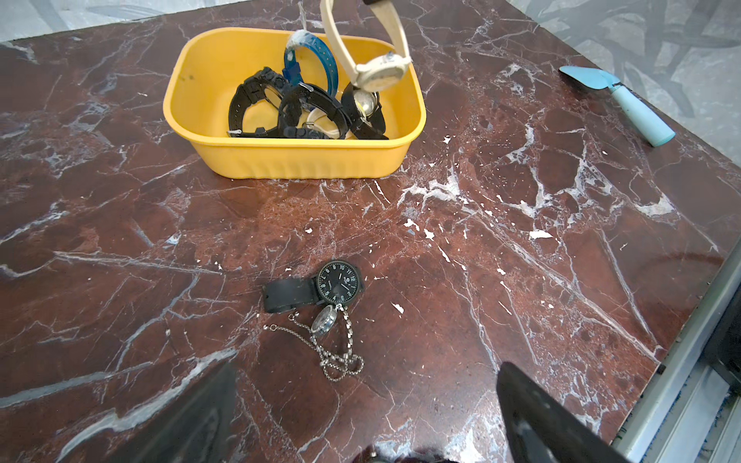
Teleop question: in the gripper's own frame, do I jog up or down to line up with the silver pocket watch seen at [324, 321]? Move down.
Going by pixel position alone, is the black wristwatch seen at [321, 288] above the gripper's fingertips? Yep.
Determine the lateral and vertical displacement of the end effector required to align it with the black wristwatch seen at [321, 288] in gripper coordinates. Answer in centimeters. The gripper should go 4 cm to the left and 6 cm down.
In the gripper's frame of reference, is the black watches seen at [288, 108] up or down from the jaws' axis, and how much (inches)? The gripper's vertical error to the black watches seen at [288, 108], expressed in its own frame, is 3 in up.
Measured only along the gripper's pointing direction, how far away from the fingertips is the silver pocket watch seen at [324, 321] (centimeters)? 9 cm.
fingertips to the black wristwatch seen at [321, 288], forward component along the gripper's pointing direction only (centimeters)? Roughly 12 cm ahead of the tips.
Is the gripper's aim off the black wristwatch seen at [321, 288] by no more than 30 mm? Nope
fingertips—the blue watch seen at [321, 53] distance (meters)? Approximately 0.30 m.
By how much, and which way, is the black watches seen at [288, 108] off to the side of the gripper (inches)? Something like 3 in to the left.
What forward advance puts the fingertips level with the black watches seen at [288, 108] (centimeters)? Approximately 24 cm.
